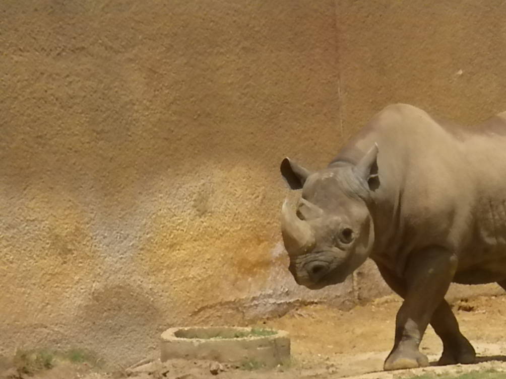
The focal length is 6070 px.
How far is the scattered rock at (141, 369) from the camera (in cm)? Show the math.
Edge pixels: (127, 375), (162, 364)
True span ≈ 20.4 cm
Apparent span = √((162 − 127)² + (375 − 364)²) = 37 px
Distance from the camera = focal length × true span / apparent span = 6070 × 20.4 / 37 = 3346.7 cm
